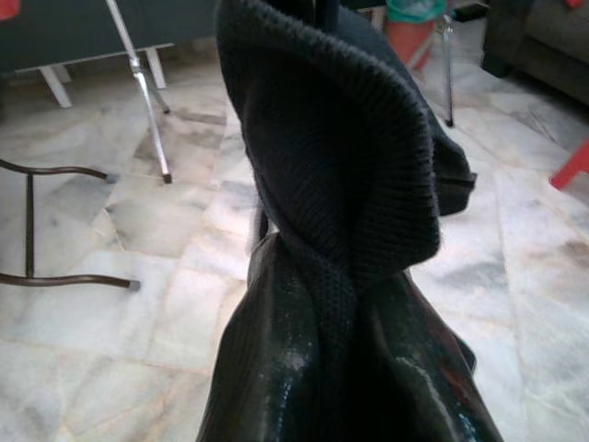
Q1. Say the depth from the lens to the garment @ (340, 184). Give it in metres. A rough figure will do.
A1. 0.07 metres

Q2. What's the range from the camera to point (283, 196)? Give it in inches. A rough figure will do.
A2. 3 inches

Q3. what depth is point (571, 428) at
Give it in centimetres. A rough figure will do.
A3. 77 centimetres

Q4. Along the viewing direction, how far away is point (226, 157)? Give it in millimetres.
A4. 1320 millimetres

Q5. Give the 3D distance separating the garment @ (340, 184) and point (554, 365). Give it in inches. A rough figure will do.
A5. 41 inches

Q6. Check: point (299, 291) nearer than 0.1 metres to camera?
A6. Yes

